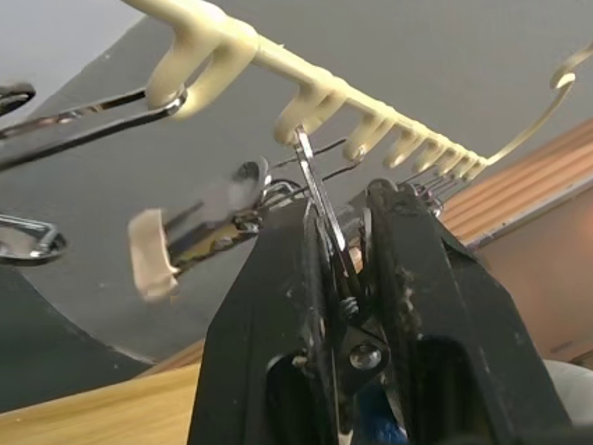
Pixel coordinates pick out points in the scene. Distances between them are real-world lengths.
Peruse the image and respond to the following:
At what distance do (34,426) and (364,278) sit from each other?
267 mm

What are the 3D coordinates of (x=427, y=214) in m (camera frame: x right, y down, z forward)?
(0.021, -0.001, 0.088)

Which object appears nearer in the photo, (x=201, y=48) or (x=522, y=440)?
(x=522, y=440)

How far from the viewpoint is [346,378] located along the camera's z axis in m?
0.086

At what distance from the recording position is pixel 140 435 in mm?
349

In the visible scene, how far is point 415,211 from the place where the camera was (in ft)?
0.290

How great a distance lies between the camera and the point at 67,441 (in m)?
0.306

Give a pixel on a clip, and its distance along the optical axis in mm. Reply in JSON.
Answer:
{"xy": [325, 226], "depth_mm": 99}

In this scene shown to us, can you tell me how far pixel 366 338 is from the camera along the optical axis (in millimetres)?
87

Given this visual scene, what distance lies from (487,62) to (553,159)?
36.4cm

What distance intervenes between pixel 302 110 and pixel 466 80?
78.4cm

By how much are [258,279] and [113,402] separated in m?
0.302

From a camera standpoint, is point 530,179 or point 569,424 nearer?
point 569,424

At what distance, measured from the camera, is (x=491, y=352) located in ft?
0.214

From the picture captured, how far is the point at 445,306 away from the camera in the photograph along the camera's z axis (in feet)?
0.222

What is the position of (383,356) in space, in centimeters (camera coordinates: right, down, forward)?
(1.3, 2.0, 8.6)

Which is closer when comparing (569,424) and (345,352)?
(569,424)

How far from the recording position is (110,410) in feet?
1.110
